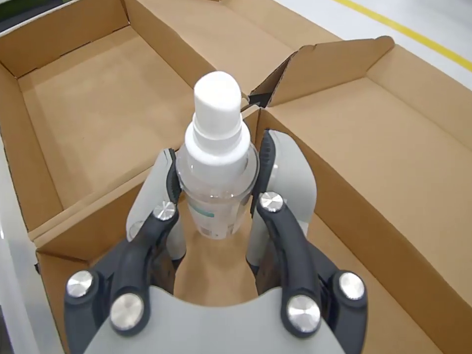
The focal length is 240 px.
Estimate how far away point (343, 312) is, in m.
0.062
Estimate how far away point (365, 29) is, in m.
1.392
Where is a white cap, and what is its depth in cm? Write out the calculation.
Location: (217, 137)
Opposite edges: (204, 76), (225, 178)
Apparent size = √((225 - 204)² + (178 - 76)²) = 104 px
Actual size ≈ 4.1 cm
Distance from the camera = focal length × actual size / apparent size = 240 × 4.1 / 104 = 9.5 cm
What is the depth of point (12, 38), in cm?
31.9
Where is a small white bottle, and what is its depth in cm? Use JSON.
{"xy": [217, 157], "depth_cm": 9.2}
